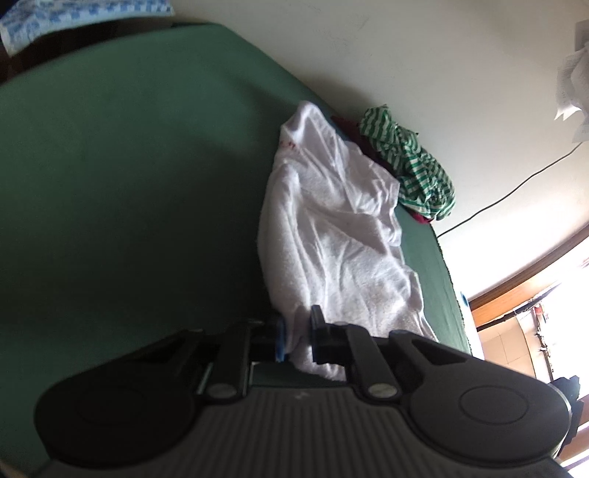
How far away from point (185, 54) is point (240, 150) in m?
0.200

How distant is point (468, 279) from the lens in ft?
3.980

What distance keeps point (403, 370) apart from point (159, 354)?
7.7 cm

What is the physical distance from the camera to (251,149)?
0.275 metres

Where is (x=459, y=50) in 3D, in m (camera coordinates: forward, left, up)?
(0.513, -0.432, 0.535)

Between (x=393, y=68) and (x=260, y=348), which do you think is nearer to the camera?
(x=260, y=348)

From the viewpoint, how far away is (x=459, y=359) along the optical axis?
0.071 metres

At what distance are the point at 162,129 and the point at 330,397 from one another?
22.5cm

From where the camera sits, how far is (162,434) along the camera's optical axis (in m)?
0.044

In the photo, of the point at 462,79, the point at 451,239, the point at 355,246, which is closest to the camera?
the point at 355,246

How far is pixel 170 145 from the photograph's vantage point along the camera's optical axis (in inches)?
7.56

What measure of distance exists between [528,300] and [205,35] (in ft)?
6.412

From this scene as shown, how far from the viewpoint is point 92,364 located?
0.085 metres

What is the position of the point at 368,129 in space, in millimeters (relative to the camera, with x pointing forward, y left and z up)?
(588, -155, 270)

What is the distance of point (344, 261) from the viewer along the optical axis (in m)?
0.225

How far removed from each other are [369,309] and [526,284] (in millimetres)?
1529

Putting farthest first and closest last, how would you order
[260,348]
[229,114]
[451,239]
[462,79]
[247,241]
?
[451,239] → [462,79] → [229,114] → [247,241] → [260,348]

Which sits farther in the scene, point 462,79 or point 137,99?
point 462,79

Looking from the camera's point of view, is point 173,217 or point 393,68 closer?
point 173,217

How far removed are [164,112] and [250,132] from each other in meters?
0.110

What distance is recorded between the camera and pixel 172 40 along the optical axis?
286mm

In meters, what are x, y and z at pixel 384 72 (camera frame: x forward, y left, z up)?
(0.601, -0.220, 0.460)

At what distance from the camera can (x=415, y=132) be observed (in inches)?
28.22
